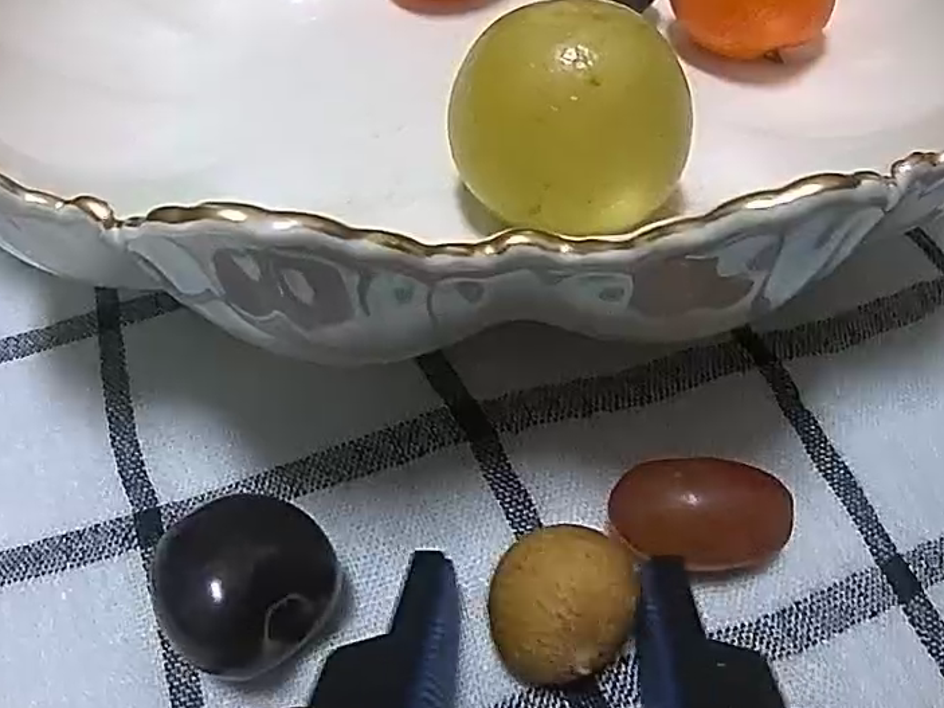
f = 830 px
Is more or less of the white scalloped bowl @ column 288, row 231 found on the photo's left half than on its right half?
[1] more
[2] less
1
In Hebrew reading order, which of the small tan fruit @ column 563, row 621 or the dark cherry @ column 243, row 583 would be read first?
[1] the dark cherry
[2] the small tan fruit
2
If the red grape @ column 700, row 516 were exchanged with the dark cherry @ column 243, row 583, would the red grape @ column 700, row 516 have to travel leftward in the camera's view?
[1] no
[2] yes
2
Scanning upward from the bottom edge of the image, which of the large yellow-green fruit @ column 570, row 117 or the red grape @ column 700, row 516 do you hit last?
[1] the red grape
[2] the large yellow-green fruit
2
